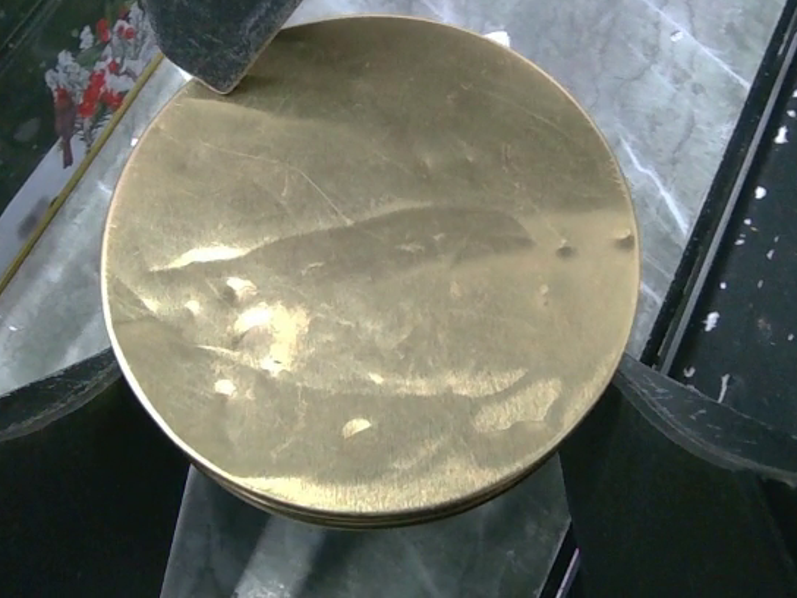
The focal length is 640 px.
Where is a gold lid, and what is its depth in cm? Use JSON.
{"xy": [371, 238], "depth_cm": 9.6}
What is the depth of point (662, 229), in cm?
16.8
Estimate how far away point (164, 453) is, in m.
0.111
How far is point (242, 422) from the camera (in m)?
0.086
